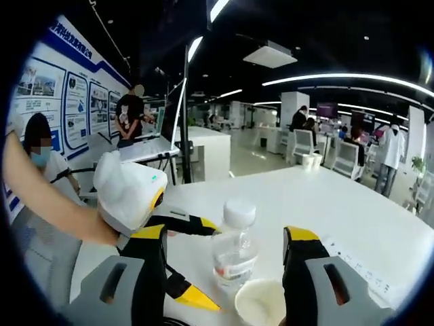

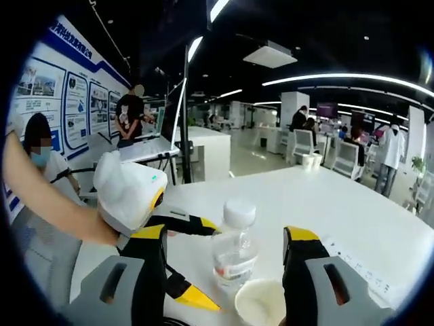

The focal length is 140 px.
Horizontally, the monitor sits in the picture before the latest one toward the right.
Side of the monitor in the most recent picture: right.
